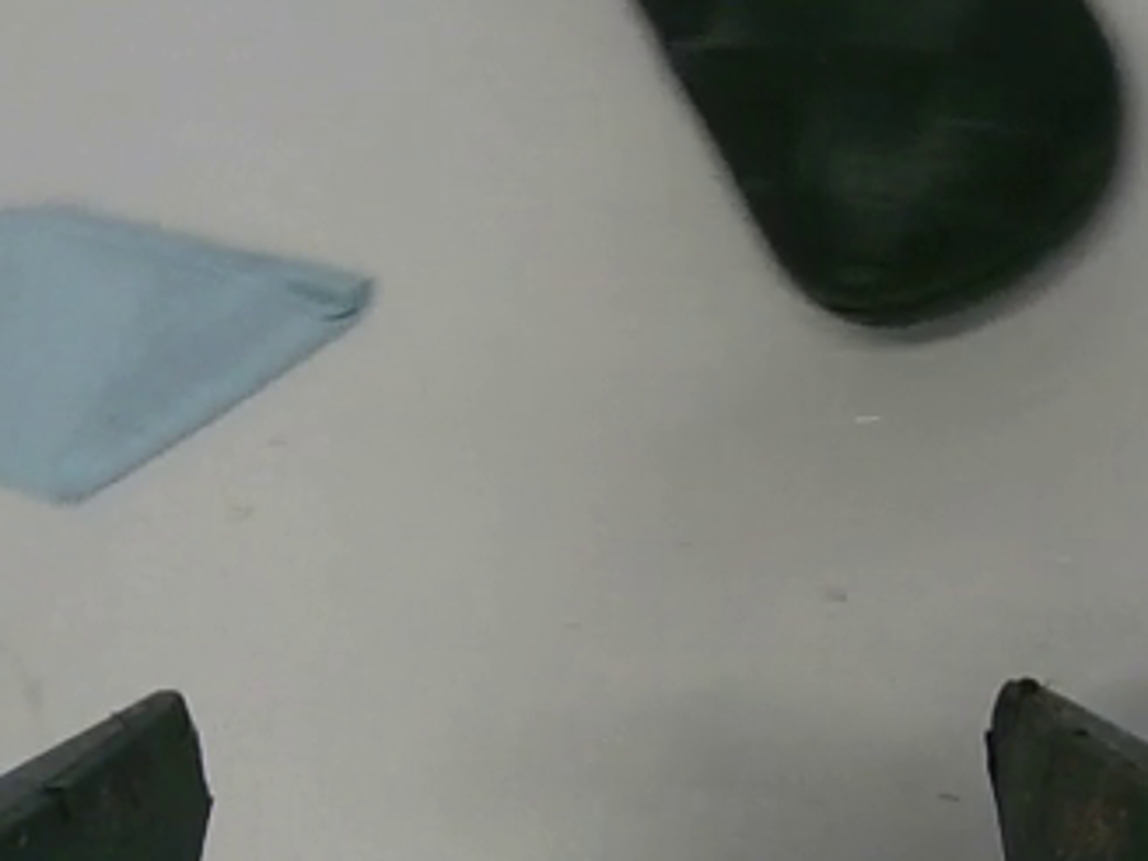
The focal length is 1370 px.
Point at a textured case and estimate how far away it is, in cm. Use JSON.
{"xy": [894, 64], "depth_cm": 19.9}
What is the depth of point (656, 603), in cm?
23.9
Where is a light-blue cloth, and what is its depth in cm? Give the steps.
Location: (85, 337)
Opposite edges: (85, 496), (146, 226)
Size in pixels = sqrt((146 - 85)**2 + (496 - 226)**2) = 277 px
Physical size ~ 6.2 cm
Distance = focal length * physical size / size in pixels = 1370 * 6.2 / 277 = 30.7 cm
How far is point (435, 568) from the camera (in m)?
0.26
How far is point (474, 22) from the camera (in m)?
0.27
